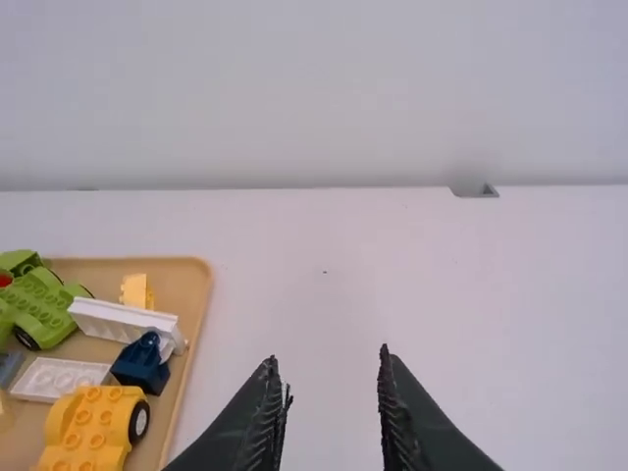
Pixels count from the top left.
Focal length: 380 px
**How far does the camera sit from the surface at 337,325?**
14.4 in

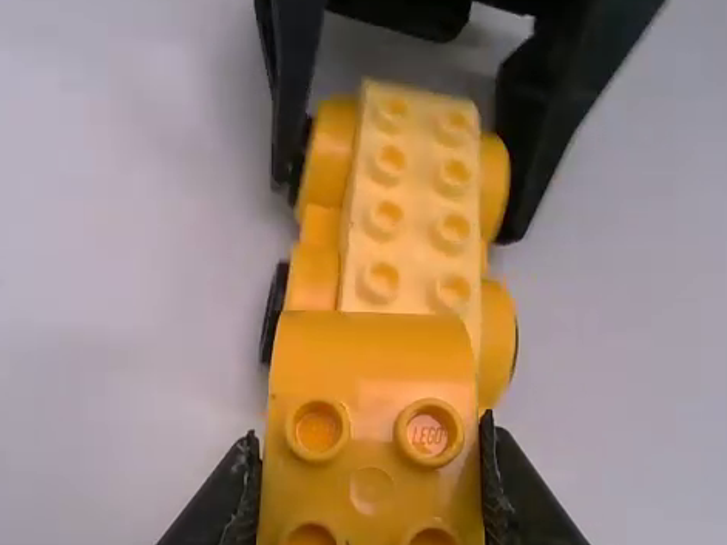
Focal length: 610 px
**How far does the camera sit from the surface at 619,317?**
7.6 in

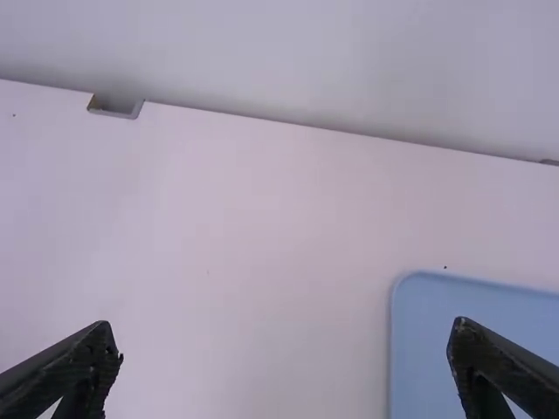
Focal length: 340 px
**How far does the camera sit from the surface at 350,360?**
12.5 in

